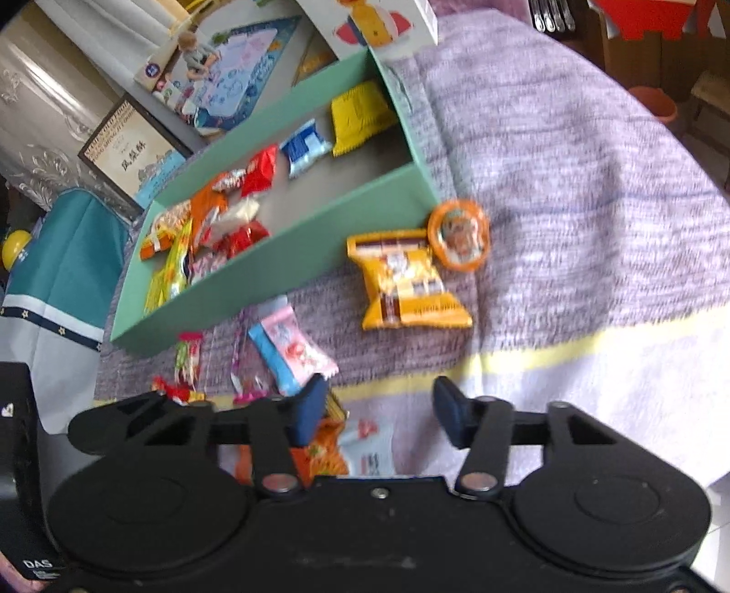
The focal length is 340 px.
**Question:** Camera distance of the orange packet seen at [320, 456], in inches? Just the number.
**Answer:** 7.1

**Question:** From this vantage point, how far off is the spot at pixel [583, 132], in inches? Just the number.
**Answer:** 7.9

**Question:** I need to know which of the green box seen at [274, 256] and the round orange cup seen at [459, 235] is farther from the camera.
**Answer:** green box

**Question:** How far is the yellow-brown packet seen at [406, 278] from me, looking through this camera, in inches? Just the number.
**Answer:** 7.8

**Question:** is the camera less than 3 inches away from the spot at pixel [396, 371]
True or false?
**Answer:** false

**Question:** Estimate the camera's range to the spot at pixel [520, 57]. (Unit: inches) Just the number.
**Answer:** 10.6

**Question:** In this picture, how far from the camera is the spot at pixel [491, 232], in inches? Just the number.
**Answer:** 7.8

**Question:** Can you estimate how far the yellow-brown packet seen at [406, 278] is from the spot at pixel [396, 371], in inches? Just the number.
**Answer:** 2.1

